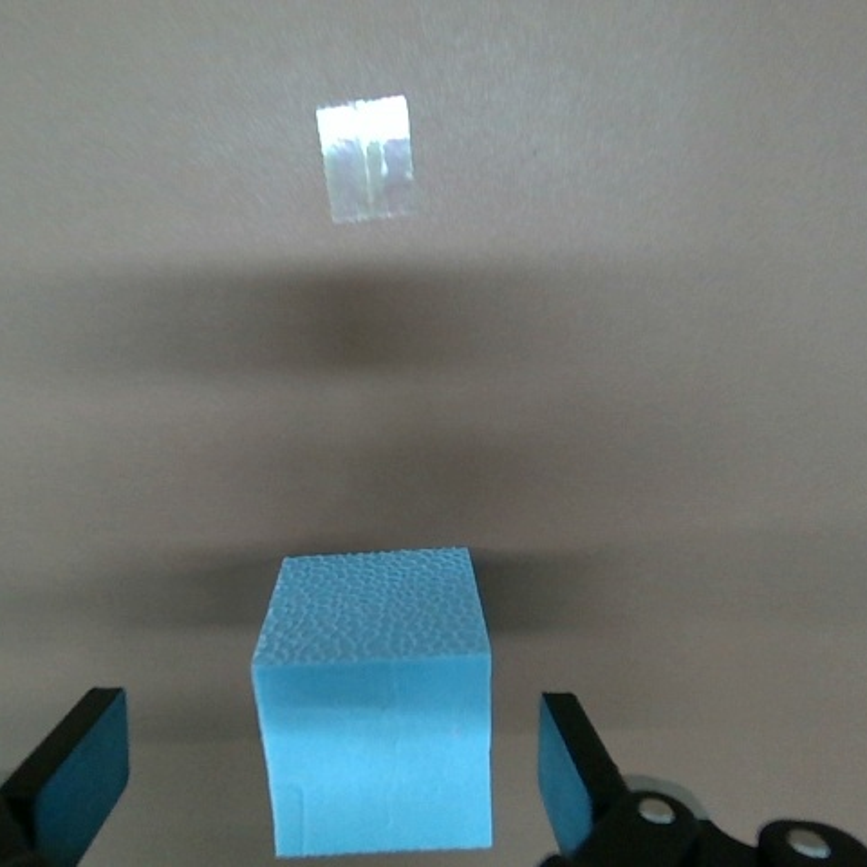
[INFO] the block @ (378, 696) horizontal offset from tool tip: Right: 0.010 m
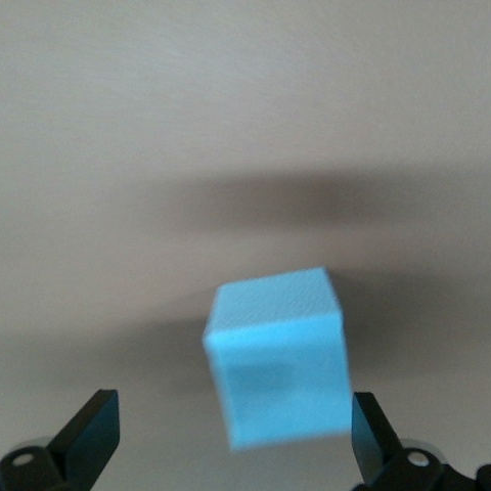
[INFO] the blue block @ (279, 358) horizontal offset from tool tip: Right: 0.018 m
